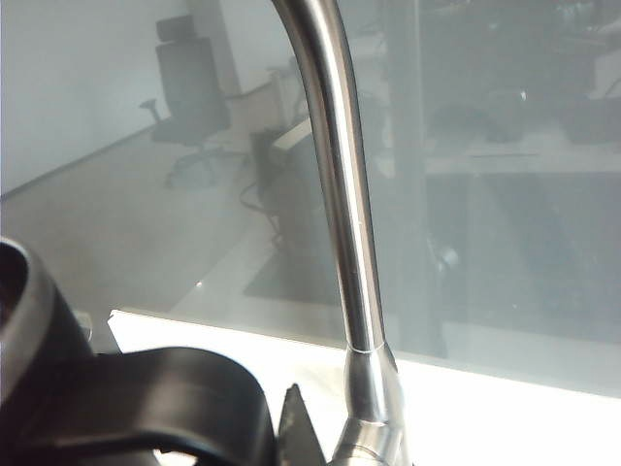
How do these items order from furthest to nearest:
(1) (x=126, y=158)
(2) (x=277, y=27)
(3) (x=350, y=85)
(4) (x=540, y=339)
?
(1) (x=126, y=158), (4) (x=540, y=339), (2) (x=277, y=27), (3) (x=350, y=85)

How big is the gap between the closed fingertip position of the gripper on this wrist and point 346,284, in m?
0.17

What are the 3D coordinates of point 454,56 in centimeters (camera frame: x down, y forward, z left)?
(-9.6, 24.4, -7.6)

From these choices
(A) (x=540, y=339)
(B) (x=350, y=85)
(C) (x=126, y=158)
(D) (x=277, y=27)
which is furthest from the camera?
(C) (x=126, y=158)

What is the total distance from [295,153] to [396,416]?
19.1 centimetres

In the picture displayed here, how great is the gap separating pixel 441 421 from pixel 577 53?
280 mm

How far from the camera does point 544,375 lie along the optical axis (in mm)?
329

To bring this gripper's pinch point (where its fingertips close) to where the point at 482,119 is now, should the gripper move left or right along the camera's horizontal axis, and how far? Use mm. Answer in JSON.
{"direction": "right", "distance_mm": 105}

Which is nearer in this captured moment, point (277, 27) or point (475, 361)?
point (277, 27)

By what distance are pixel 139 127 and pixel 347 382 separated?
0.801 feet

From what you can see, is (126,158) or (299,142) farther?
(126,158)

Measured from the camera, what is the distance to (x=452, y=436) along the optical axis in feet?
1.19

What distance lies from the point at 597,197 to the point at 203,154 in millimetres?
264

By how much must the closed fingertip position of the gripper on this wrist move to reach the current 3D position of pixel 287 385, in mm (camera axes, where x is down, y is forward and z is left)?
(102, 305, 17)

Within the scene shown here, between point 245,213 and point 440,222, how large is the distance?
0.15 metres

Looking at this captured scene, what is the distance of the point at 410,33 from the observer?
245mm

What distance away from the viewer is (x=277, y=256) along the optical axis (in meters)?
0.36

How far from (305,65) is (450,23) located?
0.09m

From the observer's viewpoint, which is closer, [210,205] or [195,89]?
[195,89]

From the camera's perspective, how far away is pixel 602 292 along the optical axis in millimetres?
283

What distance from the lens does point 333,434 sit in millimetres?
387

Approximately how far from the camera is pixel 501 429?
0.34 m

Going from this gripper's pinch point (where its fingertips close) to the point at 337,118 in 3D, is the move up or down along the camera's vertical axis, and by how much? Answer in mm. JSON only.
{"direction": "up", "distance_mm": 90}

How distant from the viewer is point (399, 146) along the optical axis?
0.924 feet

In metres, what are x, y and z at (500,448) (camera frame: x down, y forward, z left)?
(0.169, 0.347, -0.144)

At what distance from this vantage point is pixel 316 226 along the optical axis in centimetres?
33.5

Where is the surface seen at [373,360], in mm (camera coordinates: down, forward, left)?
(82, 282, -36)
